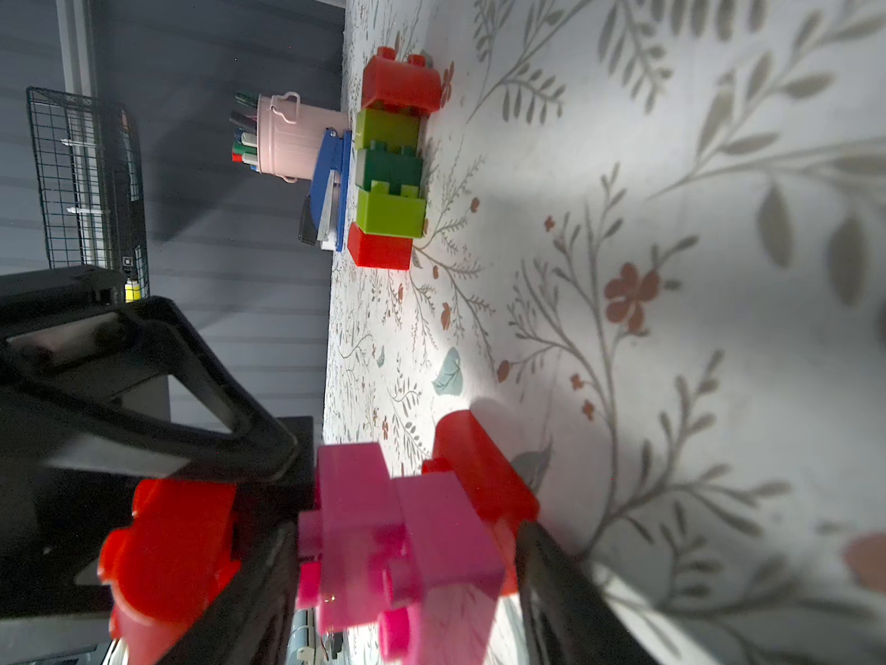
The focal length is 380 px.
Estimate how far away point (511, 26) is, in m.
0.122
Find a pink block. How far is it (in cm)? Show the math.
Position in the image: (443, 582)
Edges: (386, 568), (503, 579)
Apparent size = sqrt((503 - 386)^2 + (579 - 568)^2) = 118 px
Actual size: about 2.6 cm
Distance = focal length * actual size / apparent size = 380 * 2.6 / 118 = 8.4 cm
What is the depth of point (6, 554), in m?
0.110
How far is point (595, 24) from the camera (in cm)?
8.7
